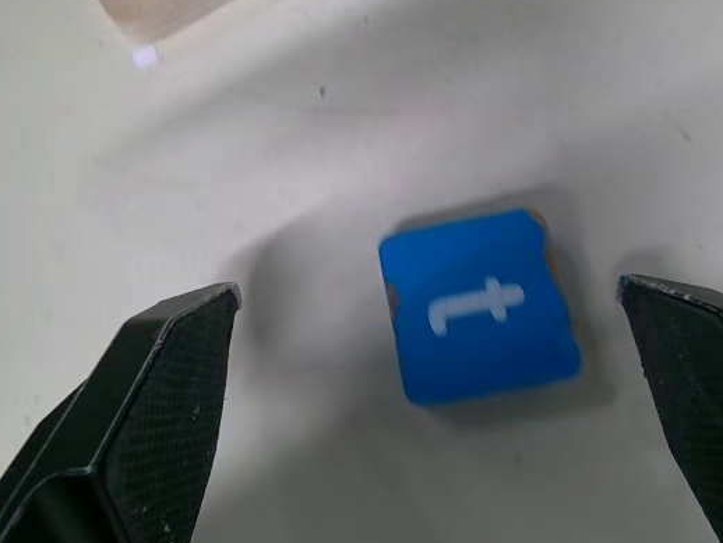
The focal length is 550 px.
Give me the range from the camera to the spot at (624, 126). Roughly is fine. 11 centimeters
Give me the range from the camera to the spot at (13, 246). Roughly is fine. 12 centimeters
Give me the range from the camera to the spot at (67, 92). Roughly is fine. 13 centimeters
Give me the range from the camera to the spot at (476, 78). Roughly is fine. 12 centimeters
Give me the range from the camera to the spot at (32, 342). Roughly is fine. 12 centimeters
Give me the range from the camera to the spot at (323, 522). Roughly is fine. 10 centimeters
